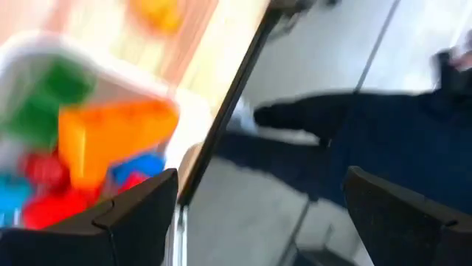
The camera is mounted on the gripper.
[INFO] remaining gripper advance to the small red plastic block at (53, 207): 0.06 m
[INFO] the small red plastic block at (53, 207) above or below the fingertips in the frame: Below
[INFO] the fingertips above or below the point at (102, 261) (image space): Above
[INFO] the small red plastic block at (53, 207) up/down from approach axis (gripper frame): Down 0.06 m
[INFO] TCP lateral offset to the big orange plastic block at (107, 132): Left 0.11 m
